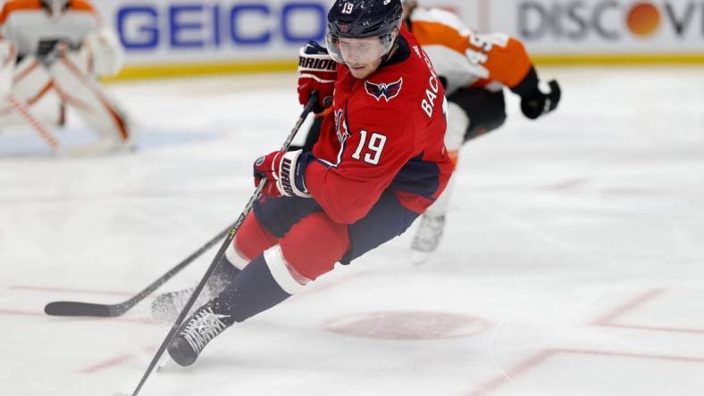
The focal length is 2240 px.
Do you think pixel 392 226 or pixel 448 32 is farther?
pixel 448 32

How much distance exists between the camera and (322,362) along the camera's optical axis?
15.7 feet

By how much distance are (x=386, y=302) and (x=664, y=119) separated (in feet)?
27.6

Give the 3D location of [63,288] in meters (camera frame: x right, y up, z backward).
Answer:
(-0.80, -0.25, -6.24)

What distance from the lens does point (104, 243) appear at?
7.52 m

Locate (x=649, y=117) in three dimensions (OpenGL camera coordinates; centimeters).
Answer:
(191, 52, -1444)

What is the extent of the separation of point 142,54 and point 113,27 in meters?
0.61

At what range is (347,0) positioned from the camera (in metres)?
4.71

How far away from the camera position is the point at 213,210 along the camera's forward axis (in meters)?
8.72

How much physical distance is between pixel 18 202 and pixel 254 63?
38.6 ft

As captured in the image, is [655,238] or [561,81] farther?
[561,81]

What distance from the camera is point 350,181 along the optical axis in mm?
4543

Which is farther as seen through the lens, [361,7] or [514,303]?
[514,303]

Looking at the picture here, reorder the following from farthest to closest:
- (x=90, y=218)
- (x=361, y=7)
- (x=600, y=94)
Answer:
(x=600, y=94), (x=90, y=218), (x=361, y=7)

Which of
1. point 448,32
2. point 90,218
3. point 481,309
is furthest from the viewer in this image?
point 90,218

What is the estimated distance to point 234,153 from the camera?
12000 mm

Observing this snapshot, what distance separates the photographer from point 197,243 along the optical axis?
24.6 ft

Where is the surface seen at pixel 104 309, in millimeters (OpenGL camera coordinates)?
(-615, -278, -5566)

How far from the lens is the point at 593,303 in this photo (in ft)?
19.0

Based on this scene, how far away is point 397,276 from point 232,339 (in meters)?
1.45

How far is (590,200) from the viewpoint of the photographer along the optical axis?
8.97 meters

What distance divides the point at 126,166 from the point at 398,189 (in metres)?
6.44

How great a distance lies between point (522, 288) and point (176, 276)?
3.43 ft
